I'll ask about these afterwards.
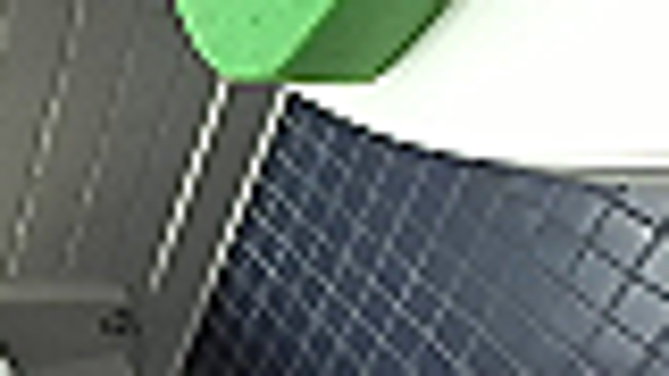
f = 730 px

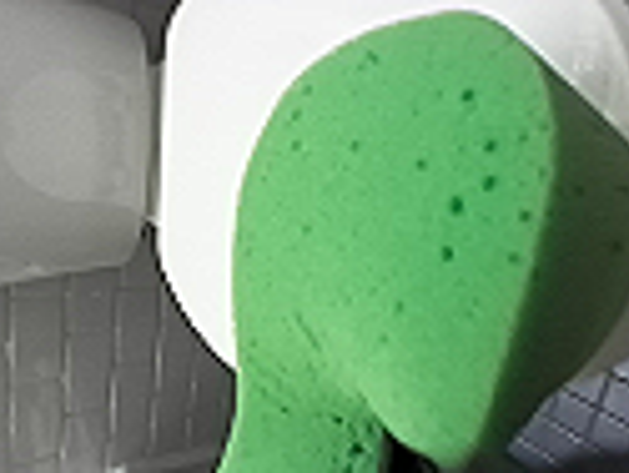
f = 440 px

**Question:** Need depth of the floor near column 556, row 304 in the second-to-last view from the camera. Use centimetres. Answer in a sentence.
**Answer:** It's 78.9 centimetres away.

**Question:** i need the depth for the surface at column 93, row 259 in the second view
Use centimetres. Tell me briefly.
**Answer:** 61.4 centimetres from the camera.

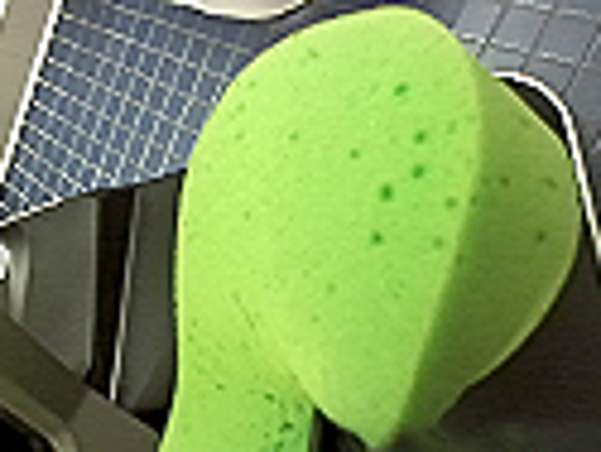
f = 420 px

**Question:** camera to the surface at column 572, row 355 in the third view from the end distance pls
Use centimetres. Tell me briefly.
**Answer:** 77.6 centimetres from the camera.

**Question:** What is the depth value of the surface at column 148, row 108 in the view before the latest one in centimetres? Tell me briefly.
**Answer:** Somewhere near 56.5 centimetres.

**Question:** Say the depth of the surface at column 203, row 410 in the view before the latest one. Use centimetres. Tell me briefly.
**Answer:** Estimated at 100.5 centimetres.

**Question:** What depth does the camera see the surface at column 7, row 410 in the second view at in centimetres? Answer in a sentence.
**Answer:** The depth is 75.1 centimetres.

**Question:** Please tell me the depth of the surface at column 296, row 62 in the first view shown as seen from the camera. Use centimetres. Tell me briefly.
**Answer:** Close to 29.3 centimetres.

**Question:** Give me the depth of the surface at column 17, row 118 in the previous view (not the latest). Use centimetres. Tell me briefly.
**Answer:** About 48.5 centimetres from the camera.

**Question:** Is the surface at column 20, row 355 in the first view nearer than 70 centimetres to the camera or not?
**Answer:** No

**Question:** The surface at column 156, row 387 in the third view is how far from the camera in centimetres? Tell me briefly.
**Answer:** Somewhere near 40.4 centimetres.

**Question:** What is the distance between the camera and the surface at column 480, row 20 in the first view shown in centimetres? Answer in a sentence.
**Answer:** The camera is 29.9 centimetres from the surface at column 480, row 20 in the first view shown.

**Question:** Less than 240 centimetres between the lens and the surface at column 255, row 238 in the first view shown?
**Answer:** Yes

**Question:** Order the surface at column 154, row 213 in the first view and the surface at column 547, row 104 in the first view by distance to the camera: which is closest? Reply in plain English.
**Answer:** Should be the surface at column 547, row 104 in the first view.

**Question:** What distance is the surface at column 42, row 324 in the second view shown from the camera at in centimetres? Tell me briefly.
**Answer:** About 74.6 centimetres.

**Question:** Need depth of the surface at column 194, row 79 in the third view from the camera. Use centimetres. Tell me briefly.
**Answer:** 73.4 centimetres or so.

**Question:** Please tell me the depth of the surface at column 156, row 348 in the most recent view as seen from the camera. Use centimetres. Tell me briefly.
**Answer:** 41.2 centimetres from the camera.

